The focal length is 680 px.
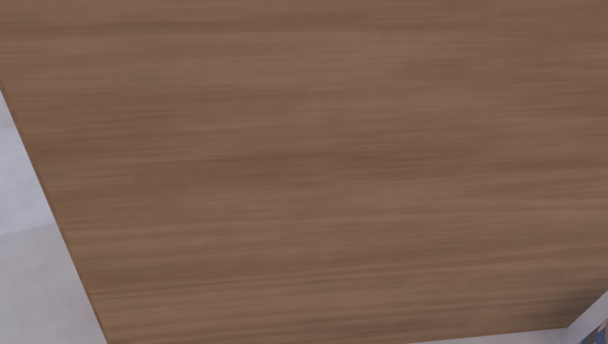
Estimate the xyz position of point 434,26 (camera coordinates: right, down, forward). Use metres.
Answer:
(0.058, -0.064, 0.303)

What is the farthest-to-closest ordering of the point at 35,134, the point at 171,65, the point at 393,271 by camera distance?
the point at 393,271
the point at 35,134
the point at 171,65

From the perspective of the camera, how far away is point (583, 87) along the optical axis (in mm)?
355

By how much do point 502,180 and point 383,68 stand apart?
0.143 m

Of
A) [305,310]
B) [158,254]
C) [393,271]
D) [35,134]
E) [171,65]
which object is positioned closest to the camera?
[171,65]

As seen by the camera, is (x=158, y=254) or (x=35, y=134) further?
(x=158, y=254)

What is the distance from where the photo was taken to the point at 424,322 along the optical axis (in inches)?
24.23

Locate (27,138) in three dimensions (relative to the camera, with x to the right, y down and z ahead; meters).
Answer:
(-0.133, -0.016, 0.330)

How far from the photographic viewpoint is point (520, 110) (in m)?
0.364

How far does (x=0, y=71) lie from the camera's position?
291 millimetres

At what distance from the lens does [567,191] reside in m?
0.446

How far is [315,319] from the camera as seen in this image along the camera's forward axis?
57.3 cm

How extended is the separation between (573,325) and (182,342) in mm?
387

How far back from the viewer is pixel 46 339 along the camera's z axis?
2.064 feet

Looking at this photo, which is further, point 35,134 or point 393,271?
point 393,271

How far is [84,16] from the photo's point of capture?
0.893 feet

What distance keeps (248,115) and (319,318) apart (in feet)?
0.929

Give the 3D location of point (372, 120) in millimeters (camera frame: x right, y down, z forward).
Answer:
(35, -27, 354)

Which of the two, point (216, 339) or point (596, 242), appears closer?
point (596, 242)

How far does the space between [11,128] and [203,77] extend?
0.527 m

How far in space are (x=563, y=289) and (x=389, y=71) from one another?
0.357 metres

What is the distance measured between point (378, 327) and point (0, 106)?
490 mm

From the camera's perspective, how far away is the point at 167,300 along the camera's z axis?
50.4 centimetres
